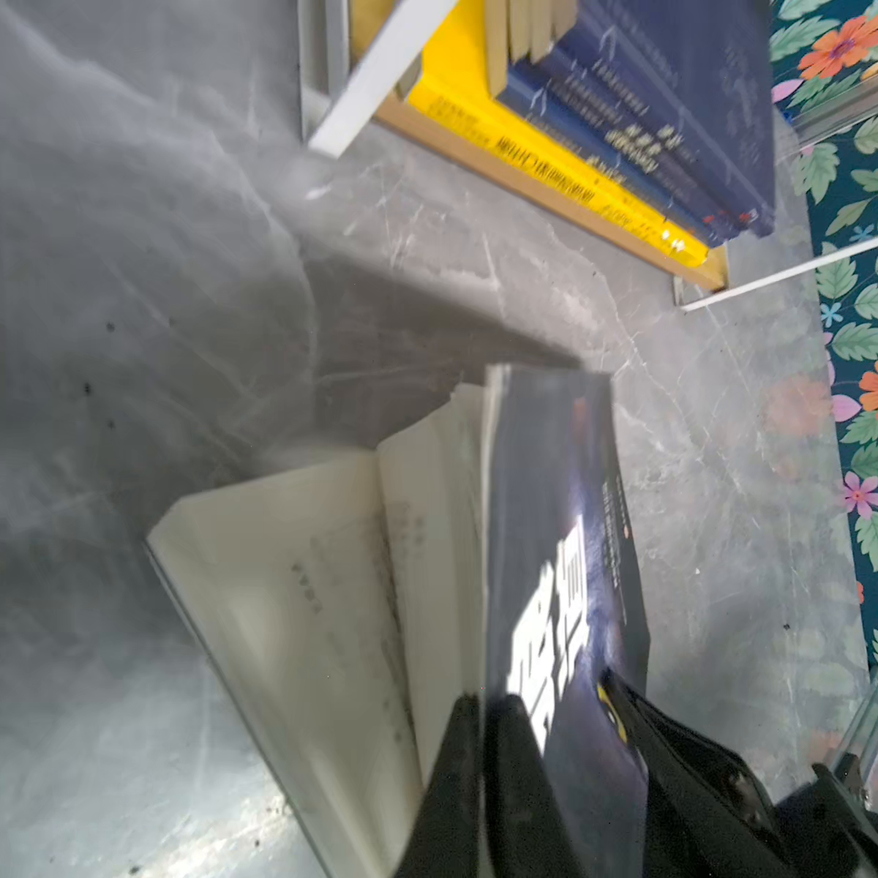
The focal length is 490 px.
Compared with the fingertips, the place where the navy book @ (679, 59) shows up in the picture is higher.
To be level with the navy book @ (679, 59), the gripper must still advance 18 centimetres.
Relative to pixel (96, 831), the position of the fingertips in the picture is higher.
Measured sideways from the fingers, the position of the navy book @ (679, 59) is 7 centimetres right.
